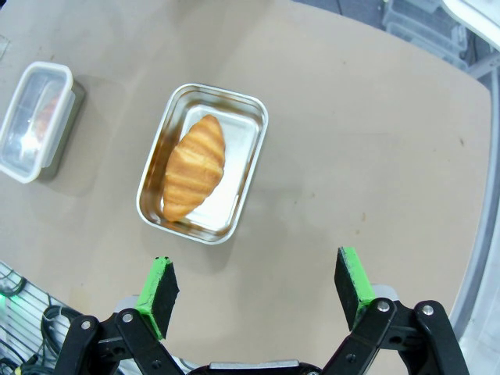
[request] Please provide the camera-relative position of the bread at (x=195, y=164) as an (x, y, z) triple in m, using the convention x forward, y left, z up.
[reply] (0.336, 0.065, 0.035)
